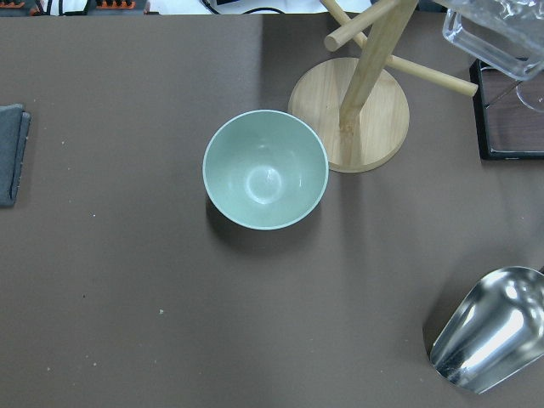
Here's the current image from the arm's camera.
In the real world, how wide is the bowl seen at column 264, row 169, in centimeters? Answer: Just about 13.5 cm.
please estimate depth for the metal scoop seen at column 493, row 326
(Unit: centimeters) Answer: Approximately 42.7 cm.
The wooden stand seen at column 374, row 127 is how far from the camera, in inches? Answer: 19.0 in, roughly.
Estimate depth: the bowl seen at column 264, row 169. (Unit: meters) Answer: That's 0.468 m.
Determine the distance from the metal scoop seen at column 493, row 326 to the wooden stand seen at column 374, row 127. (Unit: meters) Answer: Approximately 0.261 m.
